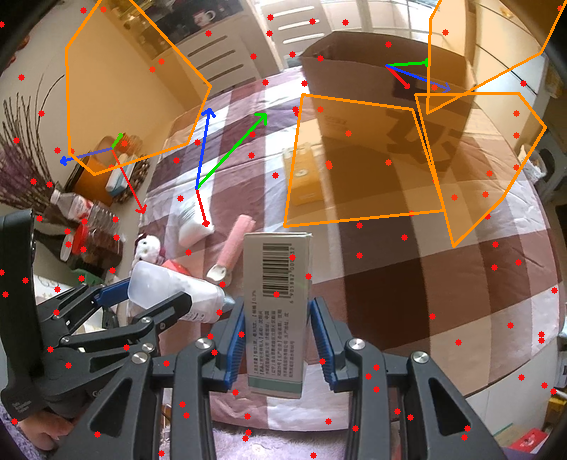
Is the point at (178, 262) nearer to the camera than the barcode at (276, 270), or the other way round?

barcode at (276, 270)

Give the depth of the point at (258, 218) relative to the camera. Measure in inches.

13.2

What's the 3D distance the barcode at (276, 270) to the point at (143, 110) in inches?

48.1

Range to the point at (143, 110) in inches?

31.8

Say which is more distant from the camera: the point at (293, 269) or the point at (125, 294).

point at (125, 294)

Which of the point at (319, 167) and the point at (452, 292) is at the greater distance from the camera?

point at (319, 167)

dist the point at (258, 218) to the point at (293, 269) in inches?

9.6

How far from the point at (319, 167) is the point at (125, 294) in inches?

12.5

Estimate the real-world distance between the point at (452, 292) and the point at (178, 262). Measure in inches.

16.9

